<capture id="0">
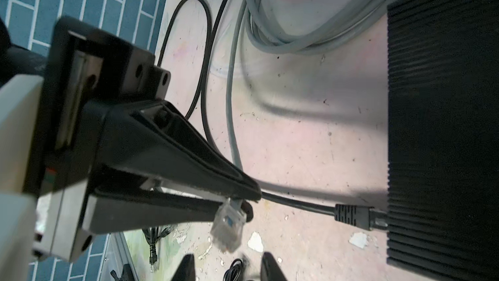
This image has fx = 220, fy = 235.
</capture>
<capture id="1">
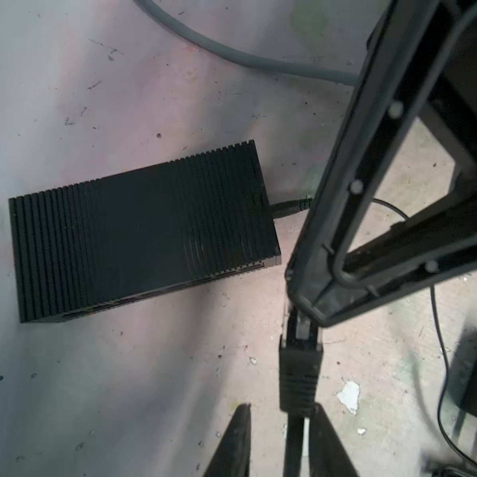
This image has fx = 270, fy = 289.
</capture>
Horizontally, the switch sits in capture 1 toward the left.
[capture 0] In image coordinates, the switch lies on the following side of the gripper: right.
